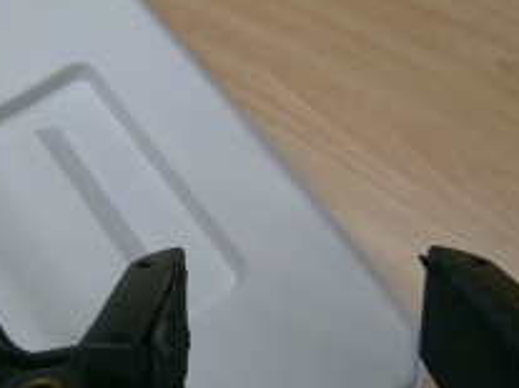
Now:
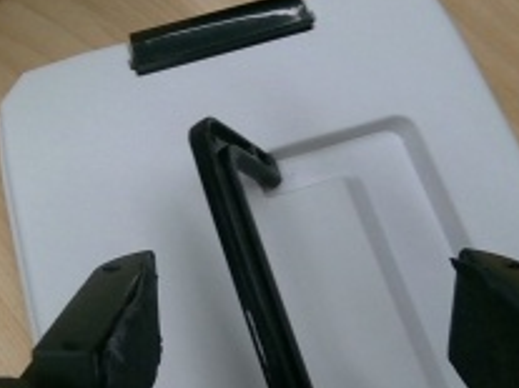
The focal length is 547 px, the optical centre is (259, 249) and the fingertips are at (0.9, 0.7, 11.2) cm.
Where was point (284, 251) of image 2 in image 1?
out of view
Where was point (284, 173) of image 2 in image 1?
out of view
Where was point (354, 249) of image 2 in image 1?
[59, 187]
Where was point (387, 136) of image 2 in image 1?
[75, 84]
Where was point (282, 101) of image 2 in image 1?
out of view
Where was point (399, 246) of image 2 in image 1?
[102, 174]
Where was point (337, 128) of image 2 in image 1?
[23, 89]
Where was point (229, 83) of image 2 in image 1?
out of view
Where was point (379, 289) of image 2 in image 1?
[89, 214]
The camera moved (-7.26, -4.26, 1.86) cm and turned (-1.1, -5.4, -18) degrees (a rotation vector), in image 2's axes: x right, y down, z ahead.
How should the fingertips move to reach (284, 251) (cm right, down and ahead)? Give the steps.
Match in image 1: out of view, so can't triangulate
Depth by eye ≈ 17.6 cm
Right of the camera = (x - centre x) · depth / focal length = (284 - 259) · 17.6 / 547 = 0.8 cm
Down from the camera = (y - centre y) · depth / focal length = (251 - 249) · 17.6 / 547 = 0.1 cm
Offset = (right, down, depth) - fingertips = (0.8, 0.1, 17.6) - (0.9, 0.7, 11.2) = (-0.1, -0.6, 6.4) cm
Would the fingertips close on that exact spot? no
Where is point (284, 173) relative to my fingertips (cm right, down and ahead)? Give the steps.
Match in image 1: out of view, so can't triangulate
Depth by eye ≈ 18.7 cm
Right of the camera = (x - centre x) · depth / focal length = (284 - 259) · 18.7 / 547 = 0.9 cm
Down from the camera = (y - centre y) · depth / focal length = (173 - 249) · 18.7 / 547 = -2.6 cm
Offset = (right, down, depth) - fingertips = (0.9, -2.6, 18.7) - (0.9, 0.7, 11.2) = (0.0, -3.3, 7.5) cm
Would the fingertips close on that exact spot? no
